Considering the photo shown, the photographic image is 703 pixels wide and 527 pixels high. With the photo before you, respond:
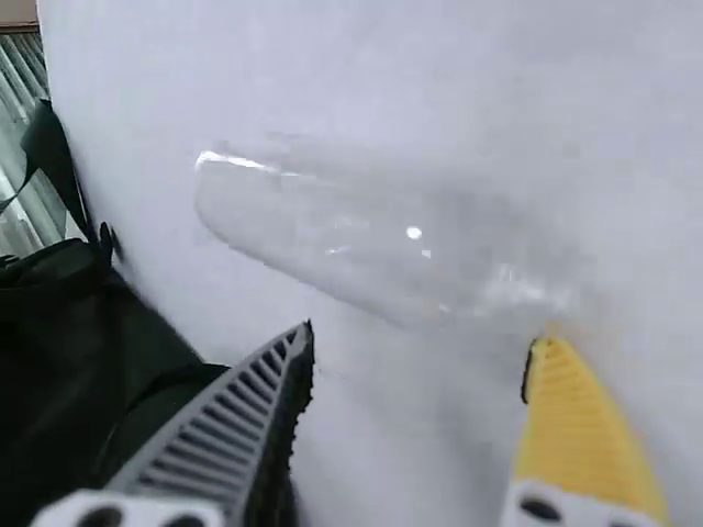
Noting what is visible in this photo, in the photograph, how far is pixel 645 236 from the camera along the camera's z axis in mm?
106

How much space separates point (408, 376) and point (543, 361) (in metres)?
0.079

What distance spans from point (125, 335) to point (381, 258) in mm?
297

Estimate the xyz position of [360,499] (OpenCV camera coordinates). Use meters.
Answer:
(0.004, 0.116, 0.247)

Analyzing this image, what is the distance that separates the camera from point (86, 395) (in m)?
0.348

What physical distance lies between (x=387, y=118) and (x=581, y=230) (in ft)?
0.218

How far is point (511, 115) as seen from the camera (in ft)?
0.395

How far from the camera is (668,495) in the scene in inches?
4.74

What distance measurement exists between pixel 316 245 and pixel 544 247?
0.100 metres

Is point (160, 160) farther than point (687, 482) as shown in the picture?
Yes

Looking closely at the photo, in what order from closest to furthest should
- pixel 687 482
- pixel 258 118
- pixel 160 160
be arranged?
pixel 687 482, pixel 258 118, pixel 160 160

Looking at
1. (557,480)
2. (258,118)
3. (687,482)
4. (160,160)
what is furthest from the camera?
(160,160)

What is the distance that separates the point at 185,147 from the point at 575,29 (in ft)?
0.708

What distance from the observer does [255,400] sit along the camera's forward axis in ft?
0.330

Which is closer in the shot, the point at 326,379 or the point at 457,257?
the point at 457,257

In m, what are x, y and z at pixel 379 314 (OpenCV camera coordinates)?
(0.010, 0.019, 0.185)

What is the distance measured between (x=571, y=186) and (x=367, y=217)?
73 mm

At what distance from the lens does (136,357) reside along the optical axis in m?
0.378

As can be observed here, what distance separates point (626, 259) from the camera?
110 mm

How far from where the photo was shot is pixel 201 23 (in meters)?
0.215

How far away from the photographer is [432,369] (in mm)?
173

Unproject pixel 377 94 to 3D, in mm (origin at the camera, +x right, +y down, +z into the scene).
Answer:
(7, -52, 151)

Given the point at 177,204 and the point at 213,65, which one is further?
the point at 177,204
